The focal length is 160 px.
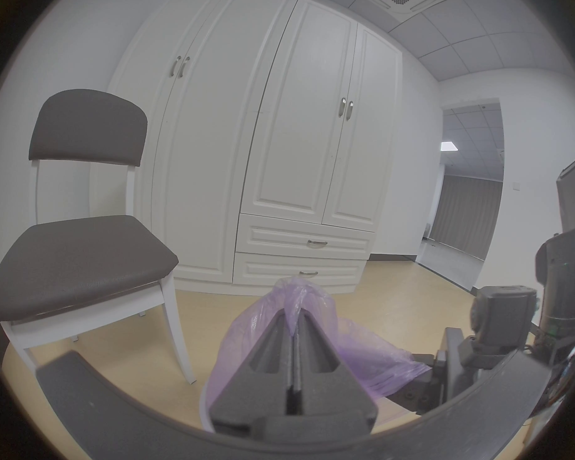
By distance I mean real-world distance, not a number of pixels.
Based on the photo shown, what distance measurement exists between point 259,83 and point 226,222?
626 mm

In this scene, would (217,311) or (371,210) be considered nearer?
(217,311)

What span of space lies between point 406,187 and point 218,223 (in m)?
1.957

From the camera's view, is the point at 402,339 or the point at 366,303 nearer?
the point at 402,339

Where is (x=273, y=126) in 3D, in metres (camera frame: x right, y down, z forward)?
(-0.060, -0.437, 0.611)

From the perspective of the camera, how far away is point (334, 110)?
644mm

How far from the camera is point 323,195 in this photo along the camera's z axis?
762 millimetres

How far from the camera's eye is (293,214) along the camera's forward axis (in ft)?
2.448

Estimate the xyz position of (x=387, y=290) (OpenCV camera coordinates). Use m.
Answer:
(0.787, 0.486, 1.106)

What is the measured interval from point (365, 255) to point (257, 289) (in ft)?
2.237

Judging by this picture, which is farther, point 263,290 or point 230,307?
point 263,290

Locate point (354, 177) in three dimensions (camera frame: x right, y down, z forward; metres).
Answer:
(0.350, -0.271, 0.776)

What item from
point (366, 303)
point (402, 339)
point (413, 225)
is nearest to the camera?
point (402, 339)

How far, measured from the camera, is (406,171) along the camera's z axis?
4.909ft

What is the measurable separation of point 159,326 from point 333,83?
132.8 centimetres

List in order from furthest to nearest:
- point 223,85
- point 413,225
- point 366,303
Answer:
point 413,225
point 366,303
point 223,85

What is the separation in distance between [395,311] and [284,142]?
1.166 metres

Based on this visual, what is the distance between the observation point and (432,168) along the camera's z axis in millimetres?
1594

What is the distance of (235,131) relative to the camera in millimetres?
580

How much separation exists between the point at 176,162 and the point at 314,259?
31.56 inches

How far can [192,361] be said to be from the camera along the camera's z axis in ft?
1.315

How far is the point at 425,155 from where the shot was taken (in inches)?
59.40

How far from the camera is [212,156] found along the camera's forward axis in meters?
0.587
